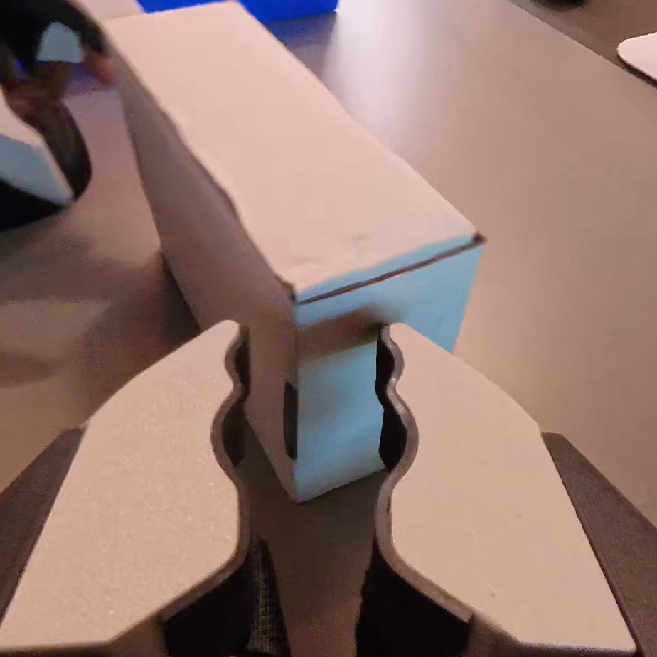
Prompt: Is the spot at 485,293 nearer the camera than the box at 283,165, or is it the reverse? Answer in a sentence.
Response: I'd say the box at 283,165.

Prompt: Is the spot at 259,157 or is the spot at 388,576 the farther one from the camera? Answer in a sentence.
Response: That would be the spot at 259,157.

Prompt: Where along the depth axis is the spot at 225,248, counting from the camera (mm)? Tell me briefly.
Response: About 160 mm.

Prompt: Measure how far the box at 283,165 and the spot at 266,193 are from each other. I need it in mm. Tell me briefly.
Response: Just about 12 mm.

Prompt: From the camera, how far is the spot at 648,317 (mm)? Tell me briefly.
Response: Close to 275 mm.

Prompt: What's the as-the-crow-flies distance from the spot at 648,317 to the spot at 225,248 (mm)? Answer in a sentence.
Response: My estimate is 214 mm.

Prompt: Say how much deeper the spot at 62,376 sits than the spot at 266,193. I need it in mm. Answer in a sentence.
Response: The gap is 87 mm.

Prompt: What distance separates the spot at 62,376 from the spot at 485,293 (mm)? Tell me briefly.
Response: Roughly 195 mm.

